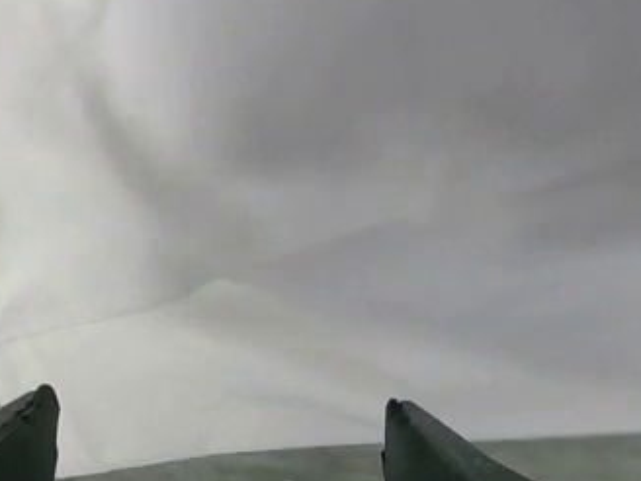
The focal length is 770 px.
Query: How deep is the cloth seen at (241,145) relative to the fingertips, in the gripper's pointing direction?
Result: approx. 2 inches
